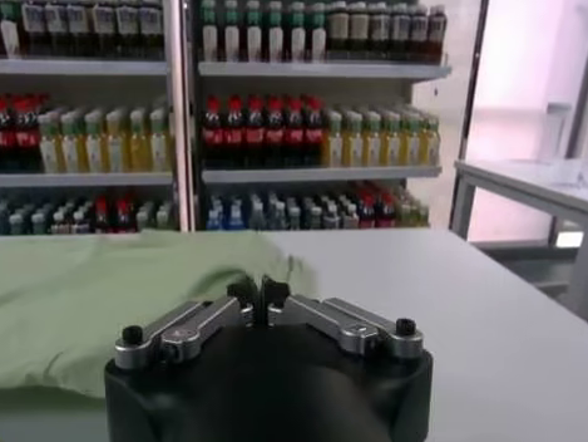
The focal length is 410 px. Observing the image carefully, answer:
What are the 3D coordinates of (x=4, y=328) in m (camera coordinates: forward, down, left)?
(0.385, 0.106, 0.285)

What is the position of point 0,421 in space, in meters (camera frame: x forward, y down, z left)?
(0.282, 0.145, 0.212)

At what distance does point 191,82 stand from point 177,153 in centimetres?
22.9

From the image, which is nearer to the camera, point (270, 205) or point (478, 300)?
point (478, 300)

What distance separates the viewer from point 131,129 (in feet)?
4.599

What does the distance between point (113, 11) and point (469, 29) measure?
1220 millimetres

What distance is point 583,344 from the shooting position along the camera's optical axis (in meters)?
0.407

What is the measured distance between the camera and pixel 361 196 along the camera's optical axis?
1612 millimetres

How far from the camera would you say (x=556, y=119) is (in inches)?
52.17

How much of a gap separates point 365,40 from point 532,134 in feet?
4.389

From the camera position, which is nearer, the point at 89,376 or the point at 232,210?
the point at 89,376

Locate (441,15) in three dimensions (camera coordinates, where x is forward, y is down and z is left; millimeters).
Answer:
(1461, -716, -515)

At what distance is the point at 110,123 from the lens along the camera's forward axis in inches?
53.34

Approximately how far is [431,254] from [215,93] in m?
1.263

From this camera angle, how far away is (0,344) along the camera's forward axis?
0.358 meters

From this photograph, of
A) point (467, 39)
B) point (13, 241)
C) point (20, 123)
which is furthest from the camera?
point (467, 39)

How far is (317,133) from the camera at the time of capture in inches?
58.18

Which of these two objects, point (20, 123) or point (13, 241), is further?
point (20, 123)

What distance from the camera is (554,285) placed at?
230.4 centimetres

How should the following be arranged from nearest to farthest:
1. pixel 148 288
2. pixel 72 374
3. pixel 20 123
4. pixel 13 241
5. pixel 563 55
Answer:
1. pixel 72 374
2. pixel 148 288
3. pixel 13 241
4. pixel 20 123
5. pixel 563 55

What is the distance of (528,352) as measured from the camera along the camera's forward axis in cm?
39.4

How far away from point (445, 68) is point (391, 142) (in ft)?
1.034

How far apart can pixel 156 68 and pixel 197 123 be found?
0.740ft
